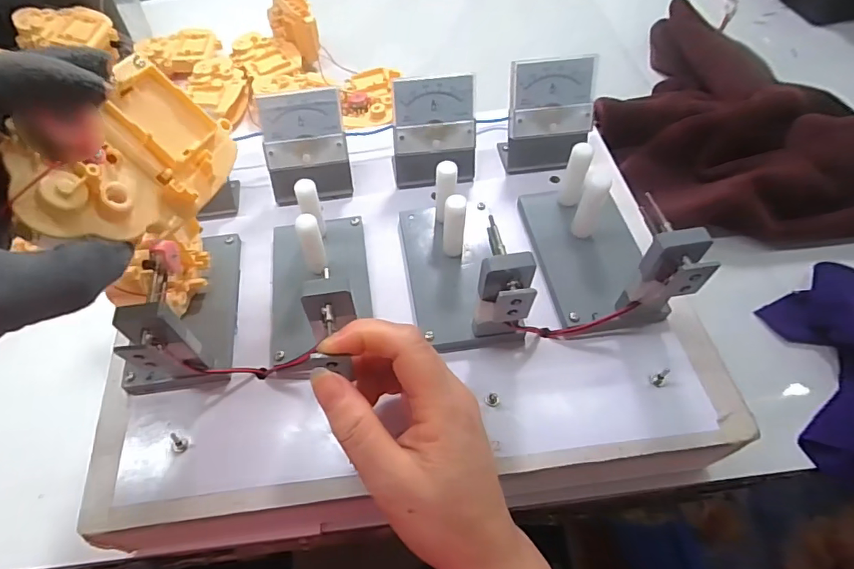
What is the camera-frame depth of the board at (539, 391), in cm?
31.5
